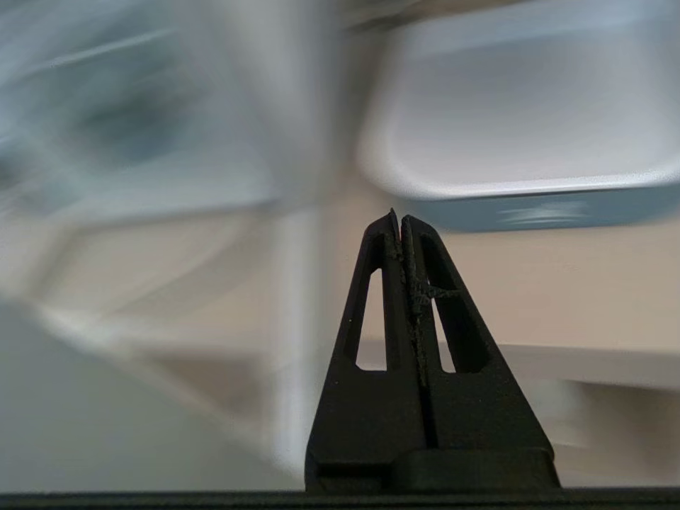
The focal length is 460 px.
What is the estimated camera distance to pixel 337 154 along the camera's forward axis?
609 mm

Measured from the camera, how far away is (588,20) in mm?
586

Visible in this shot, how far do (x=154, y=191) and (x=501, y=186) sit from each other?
448mm

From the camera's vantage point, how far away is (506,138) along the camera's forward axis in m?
0.532

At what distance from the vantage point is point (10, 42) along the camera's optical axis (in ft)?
1.907

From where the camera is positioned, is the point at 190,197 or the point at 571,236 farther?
the point at 190,197

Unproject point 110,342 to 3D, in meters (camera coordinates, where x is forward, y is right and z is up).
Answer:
(0.557, -0.270, -0.103)

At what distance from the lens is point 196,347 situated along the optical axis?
512 millimetres

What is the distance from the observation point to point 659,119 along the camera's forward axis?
1.535 feet

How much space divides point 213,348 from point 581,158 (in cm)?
44.2

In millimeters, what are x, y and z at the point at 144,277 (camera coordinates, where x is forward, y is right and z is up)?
(604, -249, -28)

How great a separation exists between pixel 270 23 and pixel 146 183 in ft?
0.993

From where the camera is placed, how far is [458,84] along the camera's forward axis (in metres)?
0.622

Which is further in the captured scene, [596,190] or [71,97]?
[71,97]

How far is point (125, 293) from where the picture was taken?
1.961ft

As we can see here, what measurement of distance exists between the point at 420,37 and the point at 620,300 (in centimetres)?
47.8

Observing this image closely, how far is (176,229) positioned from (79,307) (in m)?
0.156

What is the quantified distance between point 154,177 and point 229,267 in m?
0.188

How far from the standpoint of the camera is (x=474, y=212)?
44.5cm

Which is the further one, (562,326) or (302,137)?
(302,137)

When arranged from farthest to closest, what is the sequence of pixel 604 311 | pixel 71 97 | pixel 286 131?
pixel 71 97 > pixel 286 131 > pixel 604 311

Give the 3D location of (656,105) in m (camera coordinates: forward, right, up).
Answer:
(0.478, 0.341, 0.161)

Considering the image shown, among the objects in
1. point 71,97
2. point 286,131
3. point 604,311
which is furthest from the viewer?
point 71,97
